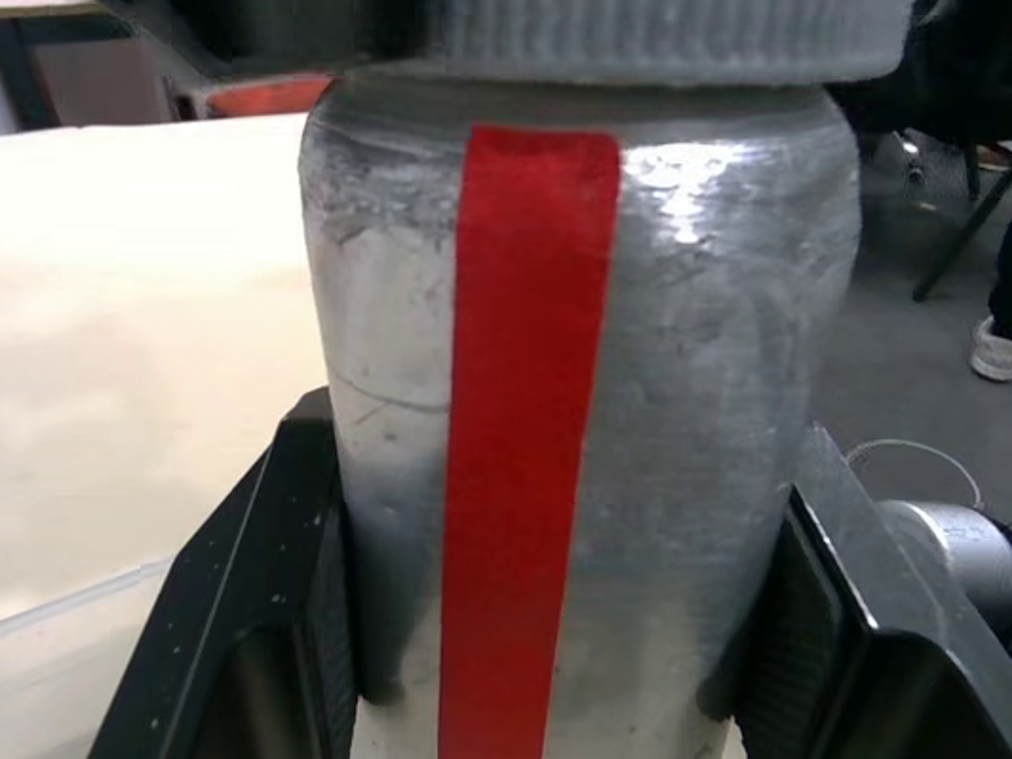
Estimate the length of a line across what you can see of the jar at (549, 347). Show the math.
Actual size ~ 4.0 cm
Edge pixels: (317, 294), (805, 406)
Apparent size = sqrt((805 - 317)**2 + (406 - 294)**2) = 501 px
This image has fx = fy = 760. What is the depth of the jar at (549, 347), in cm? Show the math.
Depth = focal length * actual size / apparent size = 760 * 4.0 / 501 = 6.1 cm
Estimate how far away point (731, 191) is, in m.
0.054
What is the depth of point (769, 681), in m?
0.068
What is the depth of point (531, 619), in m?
0.062
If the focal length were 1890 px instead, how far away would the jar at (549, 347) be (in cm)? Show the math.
Depth = focal length * actual size / apparent size = 1890 * 4.0 / 501 = 15.1 cm
